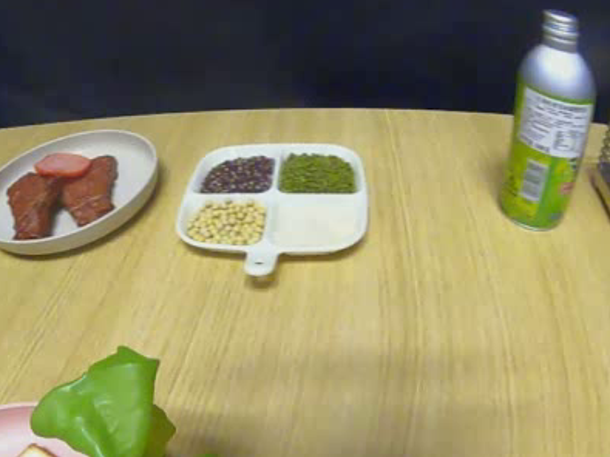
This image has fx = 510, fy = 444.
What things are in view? Plates, meat pieces, a divided dish of beans and grains, a leafy green, a bottle, a table
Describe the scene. A light wooden table holds several food items against a dark background. There is a plate of brown meat pieces with a reddish slice on top, and a white four-section dish holding beans and grains. A green and silver bottle stands on one side, and a green leaf sits near a pink plate in the foreground.
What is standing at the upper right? It is a green and silver bottle with a white label and a barcode.
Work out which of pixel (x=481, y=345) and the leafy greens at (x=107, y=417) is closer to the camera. leafy greens at (x=107, y=417)
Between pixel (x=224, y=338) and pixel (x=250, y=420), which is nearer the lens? pixel (x=250, y=420)
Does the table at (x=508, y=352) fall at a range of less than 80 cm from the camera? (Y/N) Y
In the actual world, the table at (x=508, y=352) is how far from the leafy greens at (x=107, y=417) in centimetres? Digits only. 28.3
